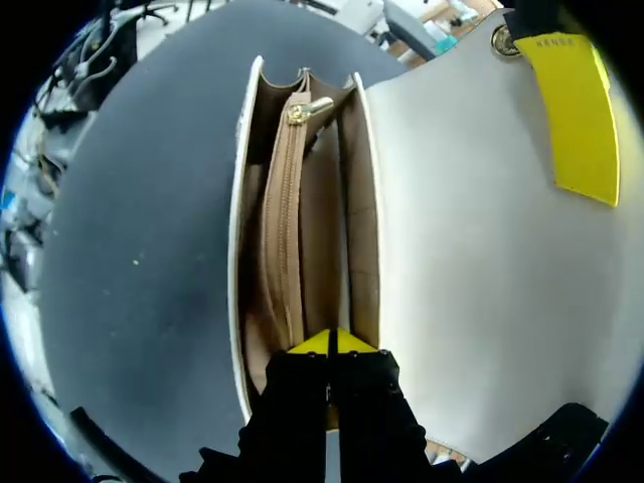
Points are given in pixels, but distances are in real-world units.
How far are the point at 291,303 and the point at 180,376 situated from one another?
158 millimetres

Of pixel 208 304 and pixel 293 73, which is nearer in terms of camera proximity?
pixel 208 304

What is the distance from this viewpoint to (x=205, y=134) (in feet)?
0.540

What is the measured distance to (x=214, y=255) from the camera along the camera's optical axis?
167mm

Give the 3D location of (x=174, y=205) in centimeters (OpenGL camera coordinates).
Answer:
(-14.0, 4.0, -14.9)

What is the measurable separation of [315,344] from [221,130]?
0.214 metres

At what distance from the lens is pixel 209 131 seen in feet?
0.548

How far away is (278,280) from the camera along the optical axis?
3.39 inches

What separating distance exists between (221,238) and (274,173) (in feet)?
0.392

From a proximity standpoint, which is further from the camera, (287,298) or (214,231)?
(214,231)

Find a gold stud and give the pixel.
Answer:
(503, 41)

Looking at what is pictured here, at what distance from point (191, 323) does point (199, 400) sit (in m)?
0.082

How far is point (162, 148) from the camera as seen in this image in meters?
0.140

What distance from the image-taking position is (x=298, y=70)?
0.746ft

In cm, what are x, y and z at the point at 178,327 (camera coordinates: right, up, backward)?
(-13.4, -6.7, -14.1)

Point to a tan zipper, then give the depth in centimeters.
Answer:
(283, 231), 8.3 centimeters

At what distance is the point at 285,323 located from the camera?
0.300 feet

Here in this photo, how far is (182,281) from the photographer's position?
0.489 feet

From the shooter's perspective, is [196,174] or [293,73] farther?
[293,73]
